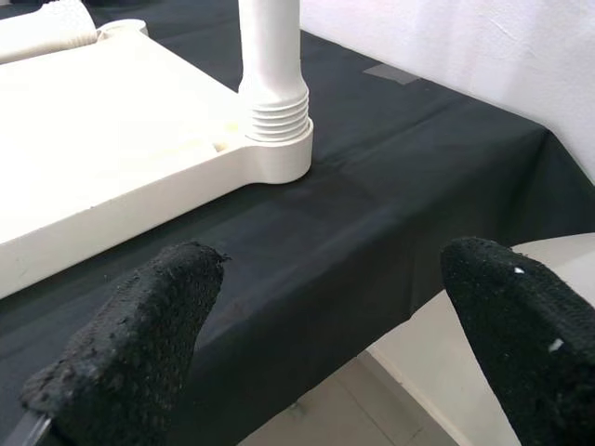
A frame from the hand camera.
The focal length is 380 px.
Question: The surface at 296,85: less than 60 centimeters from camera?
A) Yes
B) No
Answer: A)

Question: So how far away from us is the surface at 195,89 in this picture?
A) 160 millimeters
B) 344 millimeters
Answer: B)

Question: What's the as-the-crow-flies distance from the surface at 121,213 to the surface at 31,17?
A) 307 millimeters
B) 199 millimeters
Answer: A)

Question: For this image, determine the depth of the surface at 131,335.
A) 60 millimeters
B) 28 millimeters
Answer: A)

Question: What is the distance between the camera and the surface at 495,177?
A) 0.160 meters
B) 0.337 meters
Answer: B)

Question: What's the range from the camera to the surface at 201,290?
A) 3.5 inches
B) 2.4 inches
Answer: A)

